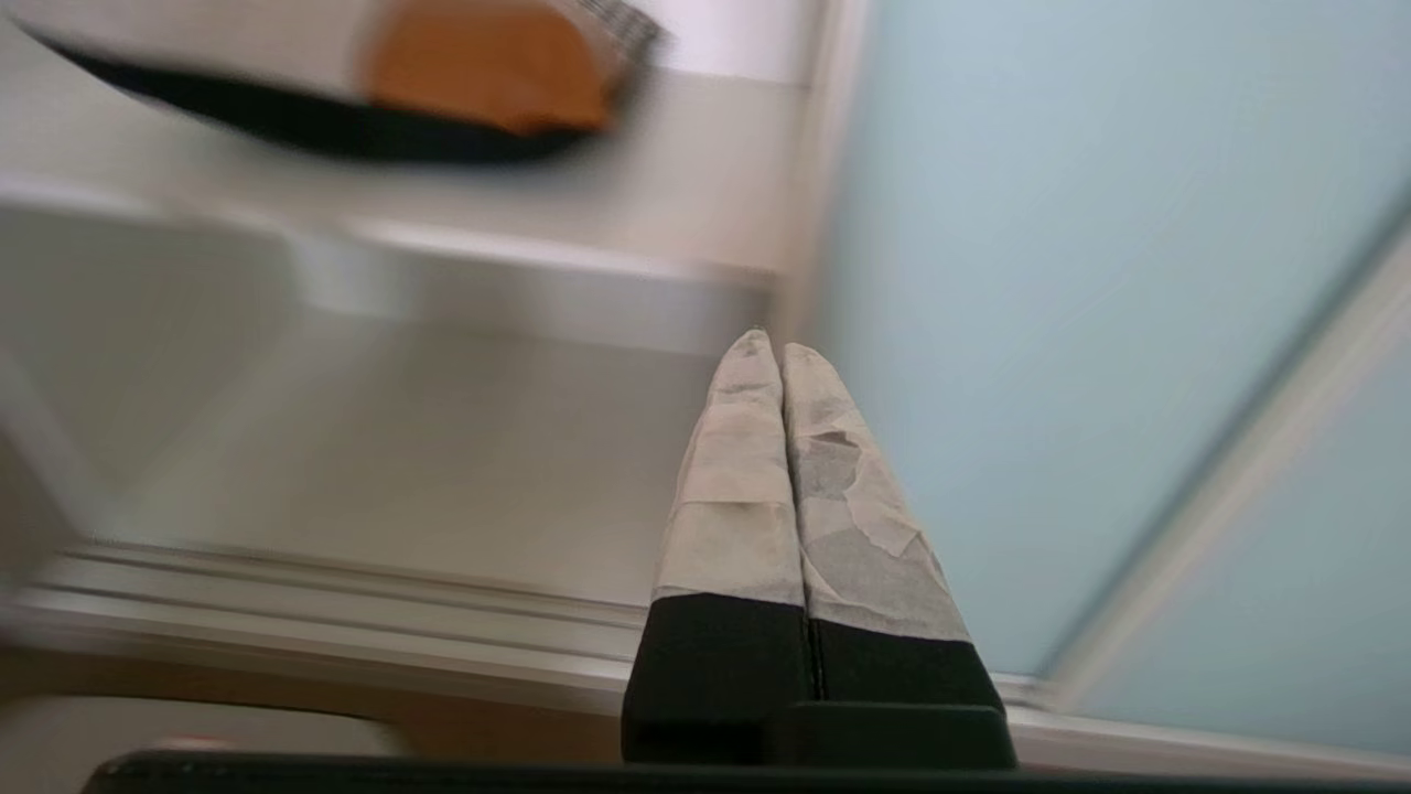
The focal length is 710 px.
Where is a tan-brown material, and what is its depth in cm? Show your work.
Location: (487, 62)
Opposite edges: (368, 67), (609, 67)
Size in pixels = 609 - 368 = 241 px
Real size ≈ 16.8 cm
Distance from the camera = focal length · real size / size in pixels = 710 · 16.8 / 241 = 49.5 cm
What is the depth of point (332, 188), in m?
0.544
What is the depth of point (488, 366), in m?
1.016
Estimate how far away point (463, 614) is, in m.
0.726
